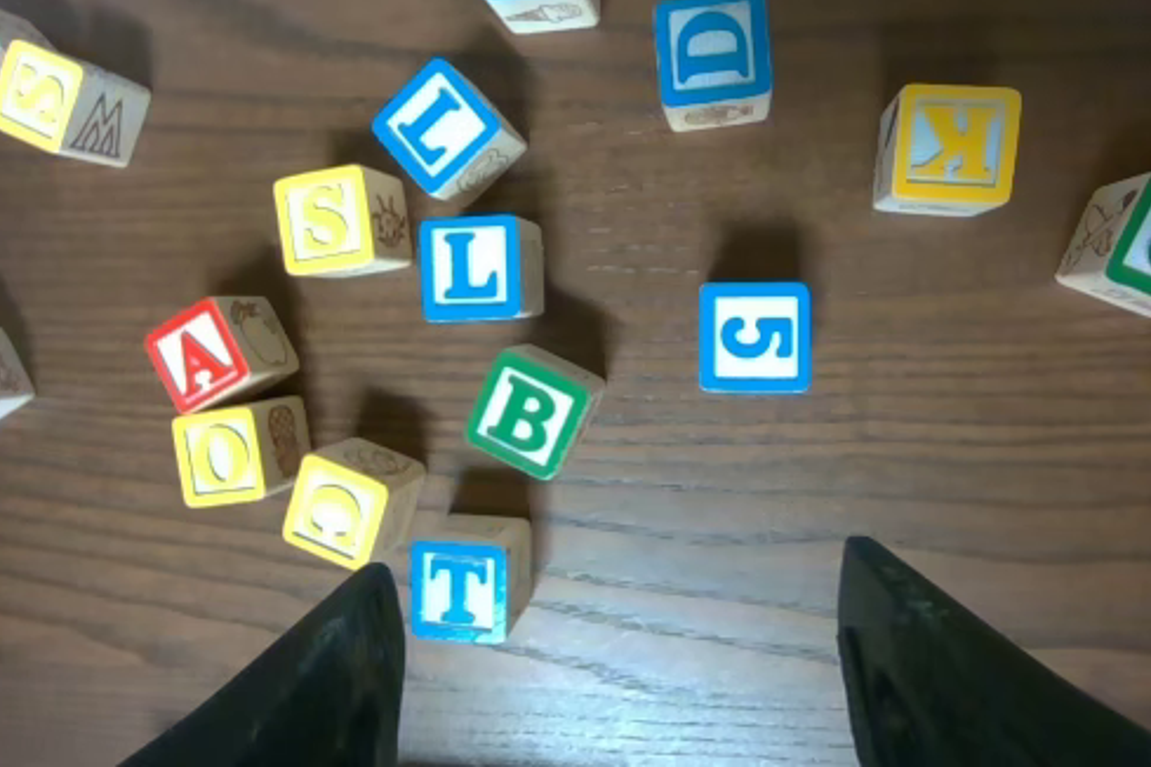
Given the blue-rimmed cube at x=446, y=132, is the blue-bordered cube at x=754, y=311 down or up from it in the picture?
down
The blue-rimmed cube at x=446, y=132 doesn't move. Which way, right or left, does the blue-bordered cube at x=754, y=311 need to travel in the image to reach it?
left
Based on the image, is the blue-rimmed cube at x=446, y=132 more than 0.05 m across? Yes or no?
no
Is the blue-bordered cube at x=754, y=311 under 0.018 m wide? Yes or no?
no
